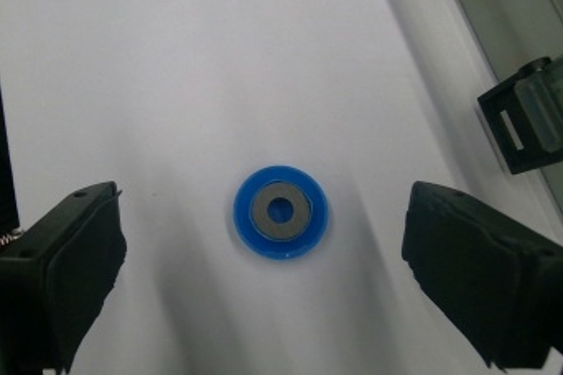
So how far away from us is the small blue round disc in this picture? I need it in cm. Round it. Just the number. 11
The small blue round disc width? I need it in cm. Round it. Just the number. 3
